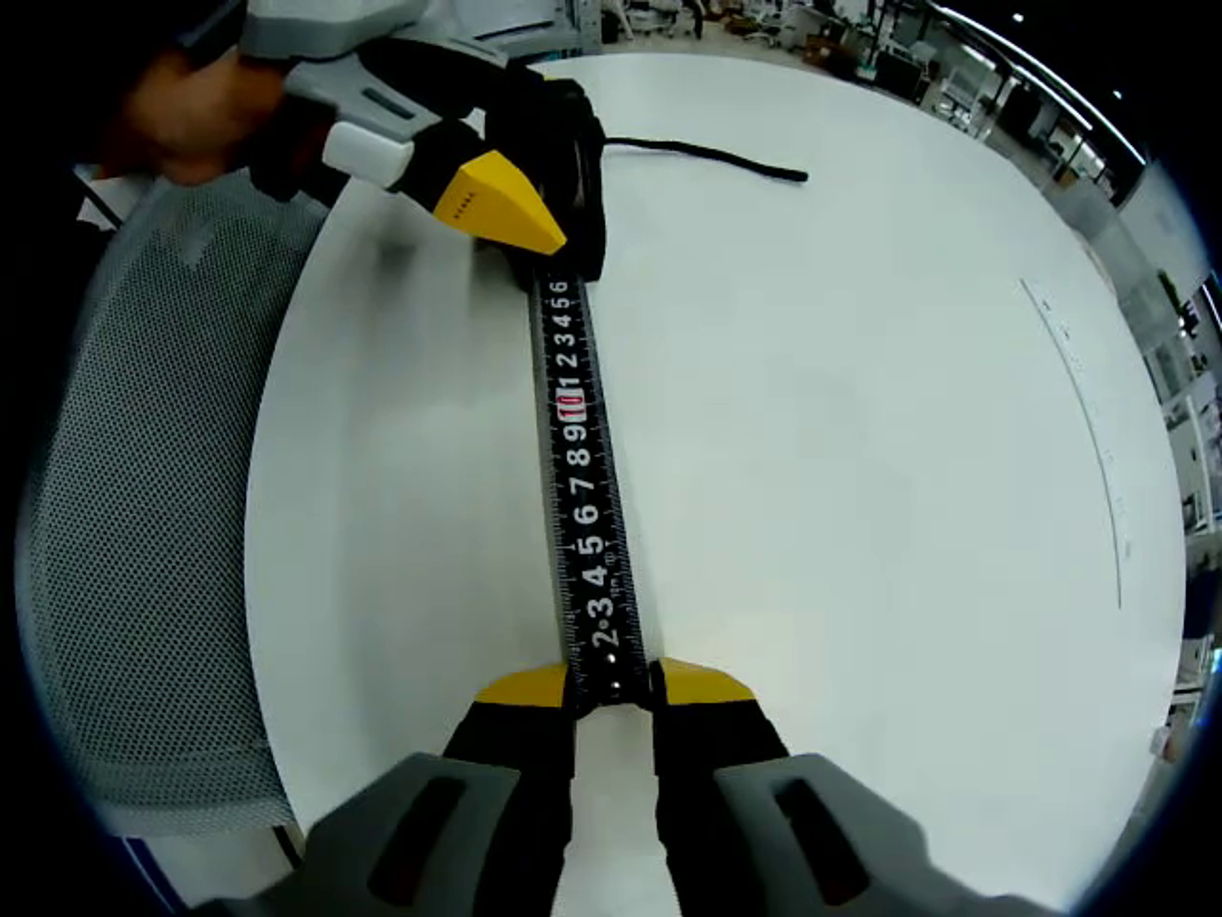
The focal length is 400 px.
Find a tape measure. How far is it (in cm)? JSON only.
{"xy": [600, 621], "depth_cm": 11.5}
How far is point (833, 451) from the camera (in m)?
0.145
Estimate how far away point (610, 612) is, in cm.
11.7
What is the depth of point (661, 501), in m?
0.141
